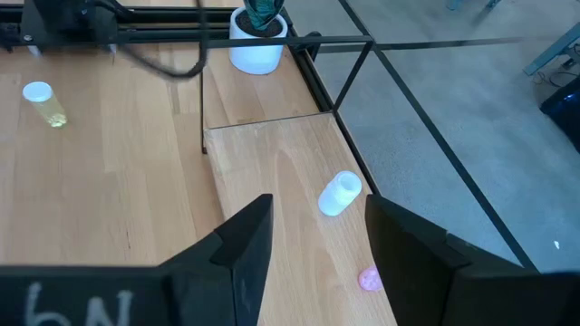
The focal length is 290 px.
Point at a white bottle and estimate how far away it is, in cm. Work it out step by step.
Position in the image: (343, 189)
Edge pixels: (328, 182), (349, 203)
Size in pixels = √((349 - 328)² + (203 - 182)²) = 30 px
Physical size ≈ 3.3 cm
Distance from the camera = focal length × physical size / size in pixels = 290 × 3.3 / 30 = 31.9 cm
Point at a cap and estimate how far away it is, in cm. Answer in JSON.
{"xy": [37, 91], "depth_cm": 34.4}
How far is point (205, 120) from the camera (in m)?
0.45
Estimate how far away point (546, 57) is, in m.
2.38
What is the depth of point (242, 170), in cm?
36.8
